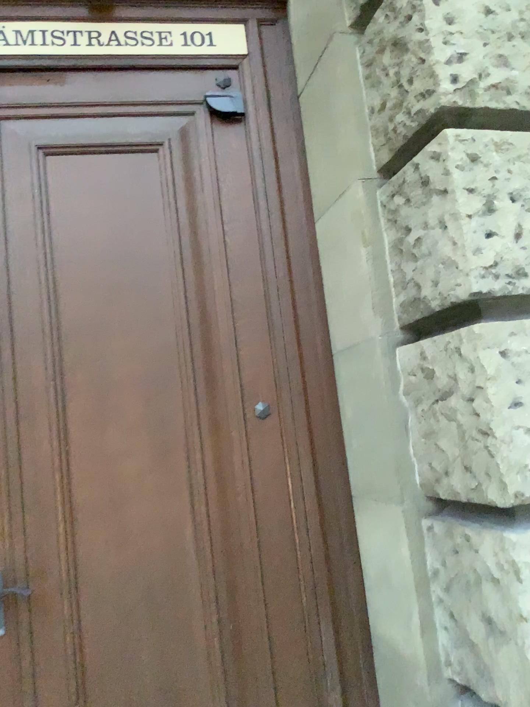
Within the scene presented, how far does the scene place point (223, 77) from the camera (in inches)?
89.6

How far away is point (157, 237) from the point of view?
2.15 meters

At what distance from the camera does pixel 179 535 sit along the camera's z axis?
78.4 inches

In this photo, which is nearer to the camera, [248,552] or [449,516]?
[449,516]

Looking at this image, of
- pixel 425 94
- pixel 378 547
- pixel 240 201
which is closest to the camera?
pixel 425 94

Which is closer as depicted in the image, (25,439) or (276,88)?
(25,439)

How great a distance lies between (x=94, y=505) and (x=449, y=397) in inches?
47.4

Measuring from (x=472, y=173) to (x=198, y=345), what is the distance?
1.06 meters

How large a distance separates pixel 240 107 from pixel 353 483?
146 cm

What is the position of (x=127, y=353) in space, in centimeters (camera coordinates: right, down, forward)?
(-48, 3, 206)

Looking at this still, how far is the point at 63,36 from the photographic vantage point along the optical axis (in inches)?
85.5

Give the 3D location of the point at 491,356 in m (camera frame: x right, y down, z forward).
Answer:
(0.54, 0.02, 1.39)

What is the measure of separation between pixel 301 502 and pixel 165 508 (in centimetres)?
47

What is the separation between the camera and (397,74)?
1685mm

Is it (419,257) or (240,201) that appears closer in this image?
(419,257)

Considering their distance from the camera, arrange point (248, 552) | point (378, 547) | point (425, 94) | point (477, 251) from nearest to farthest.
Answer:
point (477, 251), point (425, 94), point (378, 547), point (248, 552)

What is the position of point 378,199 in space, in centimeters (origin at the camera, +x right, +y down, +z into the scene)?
(36, -46, 183)

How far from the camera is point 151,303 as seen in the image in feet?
6.90

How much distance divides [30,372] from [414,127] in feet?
4.72

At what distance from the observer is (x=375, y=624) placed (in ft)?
6.23

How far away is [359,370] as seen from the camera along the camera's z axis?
1.95 m

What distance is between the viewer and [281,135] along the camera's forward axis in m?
2.25

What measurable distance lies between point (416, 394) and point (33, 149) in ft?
5.21
